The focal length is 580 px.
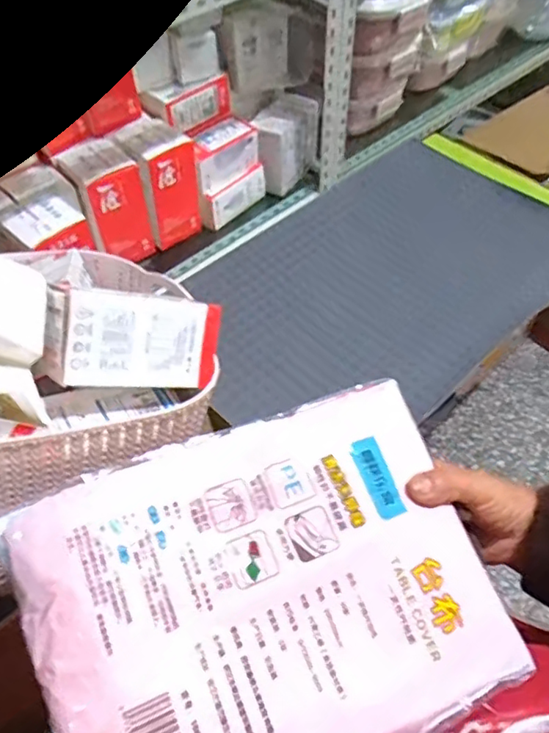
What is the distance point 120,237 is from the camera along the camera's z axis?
83.2cm

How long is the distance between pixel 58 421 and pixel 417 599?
295mm

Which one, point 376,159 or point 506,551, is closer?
point 506,551

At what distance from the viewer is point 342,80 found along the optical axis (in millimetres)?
866

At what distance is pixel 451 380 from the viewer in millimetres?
1268

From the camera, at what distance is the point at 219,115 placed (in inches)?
35.01

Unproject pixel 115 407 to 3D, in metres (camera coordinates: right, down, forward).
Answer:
(-0.134, 0.034, 0.486)

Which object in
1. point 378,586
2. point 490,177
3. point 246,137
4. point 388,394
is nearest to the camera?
point 378,586

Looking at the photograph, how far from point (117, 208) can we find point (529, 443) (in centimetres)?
94.1

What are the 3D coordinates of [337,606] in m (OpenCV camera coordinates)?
(0.037, 0.140, 0.338)

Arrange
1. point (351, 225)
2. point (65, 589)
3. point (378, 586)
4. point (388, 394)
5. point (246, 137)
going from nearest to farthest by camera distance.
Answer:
point (65, 589)
point (378, 586)
point (388, 394)
point (246, 137)
point (351, 225)

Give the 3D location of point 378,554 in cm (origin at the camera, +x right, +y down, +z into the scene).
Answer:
(6.3, 11.5, 35.3)

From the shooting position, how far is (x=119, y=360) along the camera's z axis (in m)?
0.451

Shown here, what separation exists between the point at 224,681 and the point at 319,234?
39.76 inches

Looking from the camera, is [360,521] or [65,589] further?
[360,521]

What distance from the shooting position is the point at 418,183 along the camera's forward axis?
109.6 cm

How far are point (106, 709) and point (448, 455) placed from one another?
3.335ft

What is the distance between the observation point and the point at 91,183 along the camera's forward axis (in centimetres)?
75.2

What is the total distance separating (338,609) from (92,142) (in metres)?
0.706

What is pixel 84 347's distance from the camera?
43.2 centimetres

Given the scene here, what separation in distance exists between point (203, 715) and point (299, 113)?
2.915ft

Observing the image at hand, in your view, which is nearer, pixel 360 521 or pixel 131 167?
pixel 360 521

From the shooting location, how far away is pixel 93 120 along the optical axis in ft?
2.630
